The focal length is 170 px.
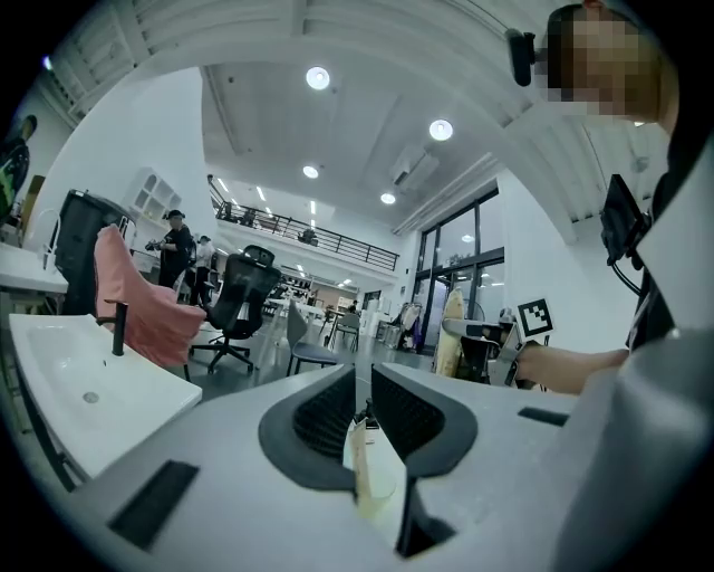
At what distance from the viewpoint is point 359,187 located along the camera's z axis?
18.865ft

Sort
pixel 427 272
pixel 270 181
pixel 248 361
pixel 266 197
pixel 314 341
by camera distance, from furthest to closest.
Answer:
pixel 266 197 → pixel 270 181 → pixel 427 272 → pixel 314 341 → pixel 248 361

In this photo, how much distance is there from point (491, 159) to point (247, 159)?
7.71 m

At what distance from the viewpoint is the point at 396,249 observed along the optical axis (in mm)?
6884

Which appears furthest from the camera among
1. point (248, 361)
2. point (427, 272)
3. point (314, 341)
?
point (427, 272)

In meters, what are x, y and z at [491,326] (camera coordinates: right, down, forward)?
(0.217, 0.074, 0.231)

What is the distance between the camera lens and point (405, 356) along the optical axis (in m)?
3.80

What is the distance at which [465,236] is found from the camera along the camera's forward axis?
4.00 metres

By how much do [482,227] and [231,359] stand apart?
5285mm

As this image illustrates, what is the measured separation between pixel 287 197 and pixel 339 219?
2.55m

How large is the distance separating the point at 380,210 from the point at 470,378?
6363 millimetres

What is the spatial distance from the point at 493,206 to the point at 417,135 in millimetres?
2685

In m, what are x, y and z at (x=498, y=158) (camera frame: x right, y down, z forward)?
(3.201, -2.859, 2.690)

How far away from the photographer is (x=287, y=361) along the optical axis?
6.220 feet

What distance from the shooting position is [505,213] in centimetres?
258.9

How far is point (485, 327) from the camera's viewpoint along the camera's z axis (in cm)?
23.6

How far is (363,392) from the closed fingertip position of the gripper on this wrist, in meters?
1.82

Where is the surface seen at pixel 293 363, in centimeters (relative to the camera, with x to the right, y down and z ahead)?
(-78.7, 98.6, 183.4)

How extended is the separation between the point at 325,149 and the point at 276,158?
189.2 cm

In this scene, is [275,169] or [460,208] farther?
[275,169]

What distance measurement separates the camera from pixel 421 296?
5207 mm

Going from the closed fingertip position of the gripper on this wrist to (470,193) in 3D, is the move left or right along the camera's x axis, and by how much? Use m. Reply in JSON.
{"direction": "right", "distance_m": 2.844}

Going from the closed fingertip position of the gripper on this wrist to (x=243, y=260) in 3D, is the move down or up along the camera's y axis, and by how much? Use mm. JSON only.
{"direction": "up", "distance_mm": 223}

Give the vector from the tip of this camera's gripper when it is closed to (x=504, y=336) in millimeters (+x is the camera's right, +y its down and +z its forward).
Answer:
(220, 33, 100)

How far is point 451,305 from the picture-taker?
0.982ft

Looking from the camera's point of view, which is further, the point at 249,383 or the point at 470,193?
the point at 470,193
